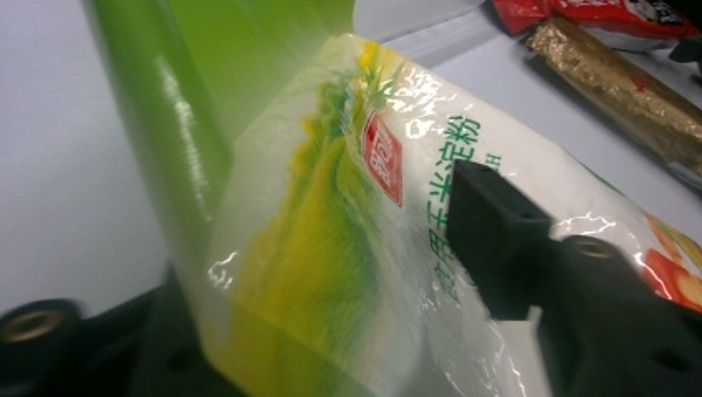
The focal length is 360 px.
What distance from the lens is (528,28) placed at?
0.953 ft

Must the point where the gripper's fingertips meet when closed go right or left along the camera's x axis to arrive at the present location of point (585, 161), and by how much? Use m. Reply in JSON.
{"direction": "right", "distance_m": 0.146}

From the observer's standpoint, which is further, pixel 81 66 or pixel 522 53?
pixel 522 53

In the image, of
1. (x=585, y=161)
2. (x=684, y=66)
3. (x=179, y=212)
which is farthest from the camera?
(x=684, y=66)

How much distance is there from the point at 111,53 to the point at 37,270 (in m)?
0.09

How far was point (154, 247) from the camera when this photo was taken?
111 mm

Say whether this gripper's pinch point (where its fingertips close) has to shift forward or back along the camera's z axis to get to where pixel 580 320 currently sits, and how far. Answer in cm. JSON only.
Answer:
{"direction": "back", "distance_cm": 5.2}

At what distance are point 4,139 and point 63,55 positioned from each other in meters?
0.04

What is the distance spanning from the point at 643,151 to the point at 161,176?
32.0 centimetres

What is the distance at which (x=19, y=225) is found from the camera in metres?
0.10

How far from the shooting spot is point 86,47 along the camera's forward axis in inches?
5.75

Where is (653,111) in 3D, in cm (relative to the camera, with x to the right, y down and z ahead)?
(20.2, -5.9, 23.9)

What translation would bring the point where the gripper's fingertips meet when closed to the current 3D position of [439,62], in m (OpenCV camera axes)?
(0.054, -0.086, 0.129)

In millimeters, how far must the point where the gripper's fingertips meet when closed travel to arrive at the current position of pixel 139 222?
74

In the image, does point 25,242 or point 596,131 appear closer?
point 25,242

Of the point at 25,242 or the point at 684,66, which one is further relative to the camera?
the point at 684,66

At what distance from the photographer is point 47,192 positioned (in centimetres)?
11.0

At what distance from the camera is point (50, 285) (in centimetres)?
9.7

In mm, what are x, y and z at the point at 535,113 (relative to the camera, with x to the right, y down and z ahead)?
(125, -58, 243)

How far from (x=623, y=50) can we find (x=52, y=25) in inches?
17.62

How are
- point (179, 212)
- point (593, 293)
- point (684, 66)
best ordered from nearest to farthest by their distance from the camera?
point (593, 293)
point (179, 212)
point (684, 66)

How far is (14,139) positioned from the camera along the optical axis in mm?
116

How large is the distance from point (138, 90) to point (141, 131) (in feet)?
0.08

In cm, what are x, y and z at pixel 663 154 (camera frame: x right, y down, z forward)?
(21.3, -3.0, 24.4)

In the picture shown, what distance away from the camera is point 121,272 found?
0.10 meters

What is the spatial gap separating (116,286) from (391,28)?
0.661 feet

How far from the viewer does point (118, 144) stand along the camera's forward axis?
0.13 meters
